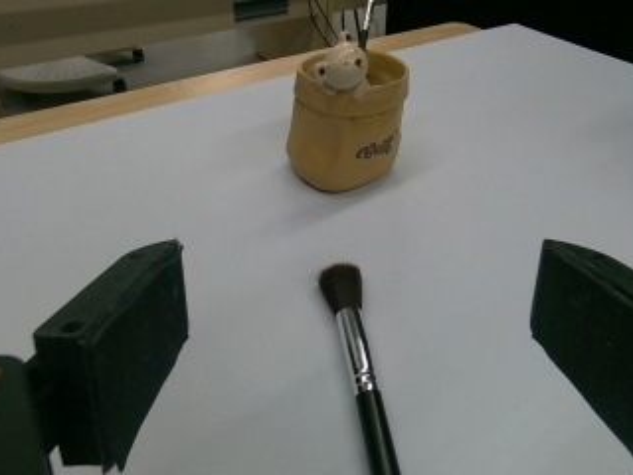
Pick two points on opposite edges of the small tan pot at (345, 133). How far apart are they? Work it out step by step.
Real size ≈ 7.6 cm
Edges: (293, 113), (401, 128)
Size in pixels = √((401 − 293)² + (128 − 113)²) = 109 px
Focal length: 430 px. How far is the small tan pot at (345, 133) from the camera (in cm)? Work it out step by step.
Depth = focal length × real size / size in pixels = 430 × 7.6 / 109 = 30.0 cm
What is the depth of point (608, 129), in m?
0.400
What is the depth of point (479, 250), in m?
0.274
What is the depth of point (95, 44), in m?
1.283
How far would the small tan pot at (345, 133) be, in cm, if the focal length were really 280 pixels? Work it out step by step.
Depth = focal length × real size / size in pixels = 280 × 7.6 / 109 = 19.5 cm
